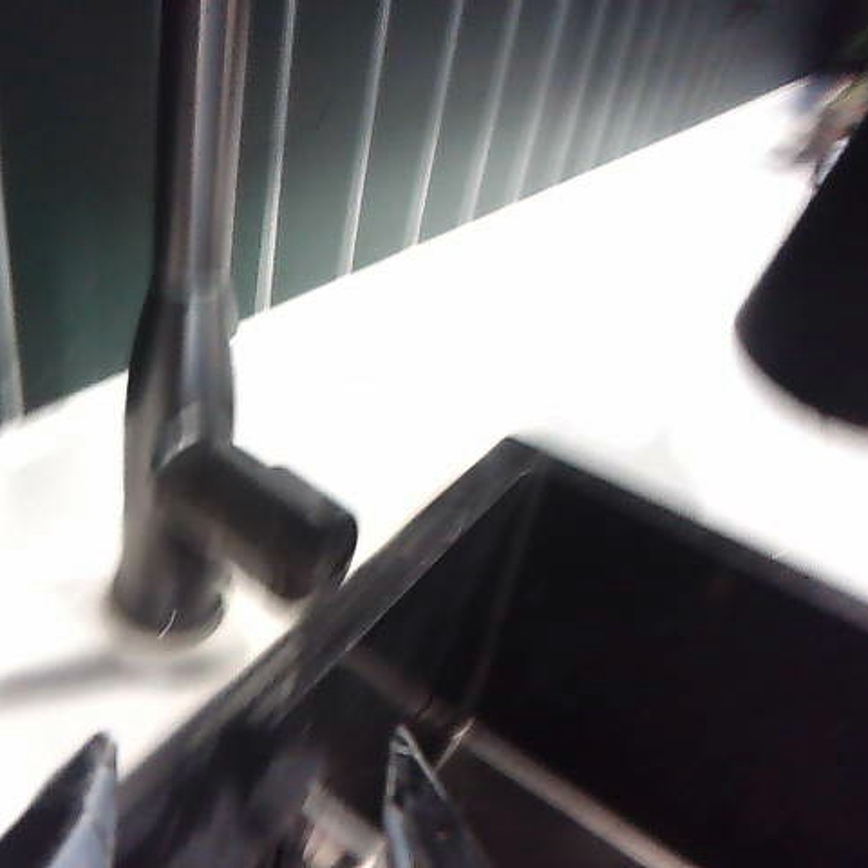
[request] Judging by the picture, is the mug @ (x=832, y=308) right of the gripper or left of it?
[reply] Right
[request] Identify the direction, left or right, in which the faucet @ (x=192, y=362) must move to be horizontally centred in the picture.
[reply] Right
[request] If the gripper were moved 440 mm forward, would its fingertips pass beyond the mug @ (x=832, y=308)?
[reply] Yes
